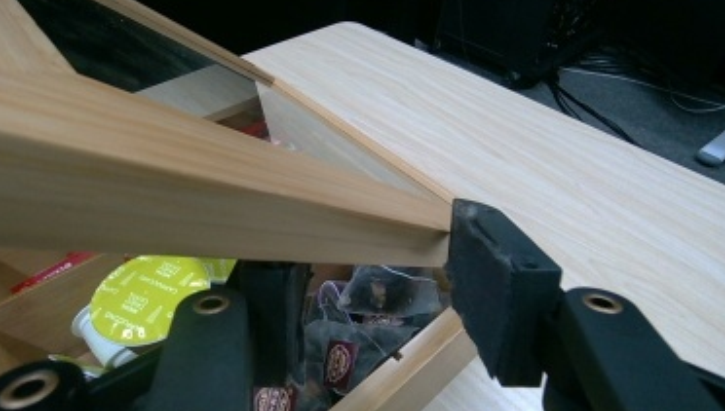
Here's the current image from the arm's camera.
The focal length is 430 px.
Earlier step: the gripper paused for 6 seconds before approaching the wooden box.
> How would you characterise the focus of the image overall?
Slightly soft
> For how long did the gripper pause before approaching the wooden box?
The gripper paused for 6 seconds.
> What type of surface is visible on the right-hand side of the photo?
A pale wood-grain tabletop
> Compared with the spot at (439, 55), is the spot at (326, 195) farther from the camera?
No.
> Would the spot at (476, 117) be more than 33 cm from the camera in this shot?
Yes.
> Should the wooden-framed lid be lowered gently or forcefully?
Gently
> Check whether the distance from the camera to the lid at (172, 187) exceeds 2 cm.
Yes.
